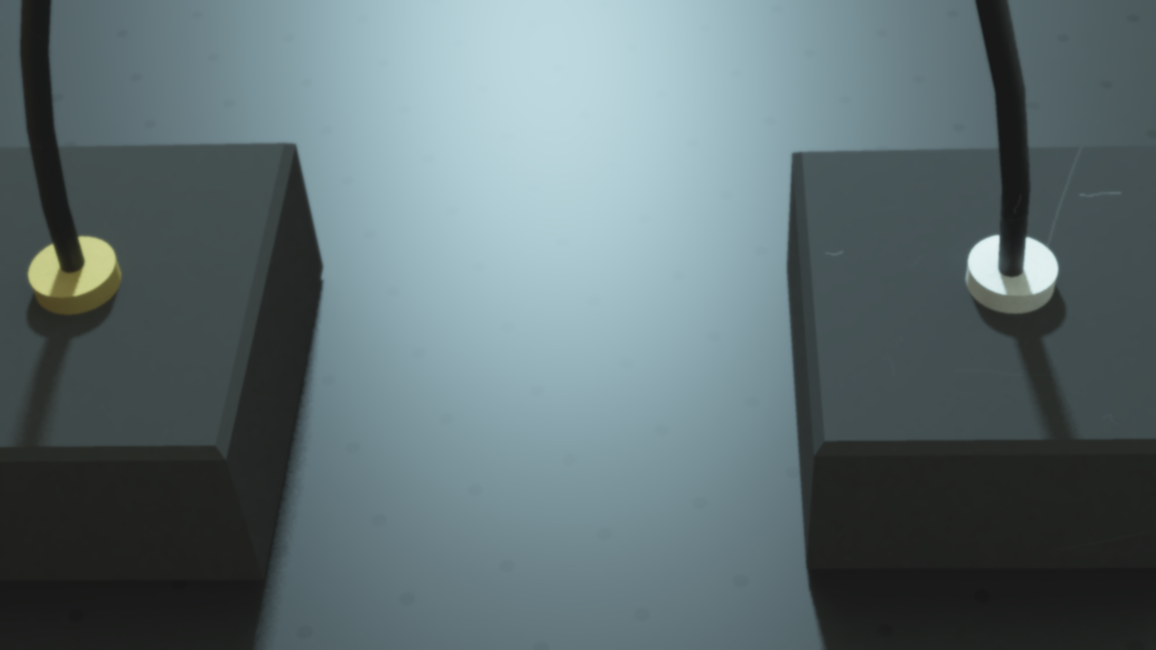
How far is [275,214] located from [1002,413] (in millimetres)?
157

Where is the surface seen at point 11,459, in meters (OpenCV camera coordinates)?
(-0.108, 0.026, 0.334)

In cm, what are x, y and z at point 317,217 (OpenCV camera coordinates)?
(-6.5, -2.7, 43.7)

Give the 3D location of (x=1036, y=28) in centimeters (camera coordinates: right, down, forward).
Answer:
(12.4, -8.0, 47.3)

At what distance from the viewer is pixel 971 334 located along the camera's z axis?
34.4 cm

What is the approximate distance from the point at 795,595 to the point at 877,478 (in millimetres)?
35

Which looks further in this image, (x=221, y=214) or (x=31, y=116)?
(x=221, y=214)

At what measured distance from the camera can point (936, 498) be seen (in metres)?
0.336

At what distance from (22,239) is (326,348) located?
72mm

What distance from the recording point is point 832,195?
1.227 ft

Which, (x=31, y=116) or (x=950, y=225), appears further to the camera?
(x=950, y=225)

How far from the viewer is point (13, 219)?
0.378 metres

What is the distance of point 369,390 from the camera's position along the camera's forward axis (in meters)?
0.396

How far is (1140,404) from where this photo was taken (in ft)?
1.082

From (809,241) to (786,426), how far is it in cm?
4.3

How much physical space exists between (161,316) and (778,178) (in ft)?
0.530

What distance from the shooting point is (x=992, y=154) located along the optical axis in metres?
0.380

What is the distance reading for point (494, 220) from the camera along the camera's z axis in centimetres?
43.3

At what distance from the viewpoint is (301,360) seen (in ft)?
1.300

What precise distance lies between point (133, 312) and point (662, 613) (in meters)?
0.123

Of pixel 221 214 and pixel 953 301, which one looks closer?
pixel 953 301
